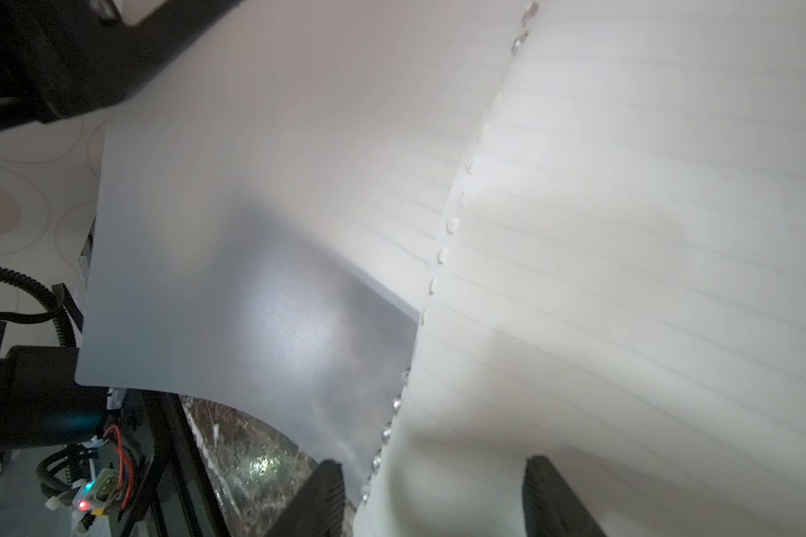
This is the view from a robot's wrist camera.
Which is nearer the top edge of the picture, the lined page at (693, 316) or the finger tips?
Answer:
the lined page at (693, 316)
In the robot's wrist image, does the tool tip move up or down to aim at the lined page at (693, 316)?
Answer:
up
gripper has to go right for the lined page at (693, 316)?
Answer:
yes
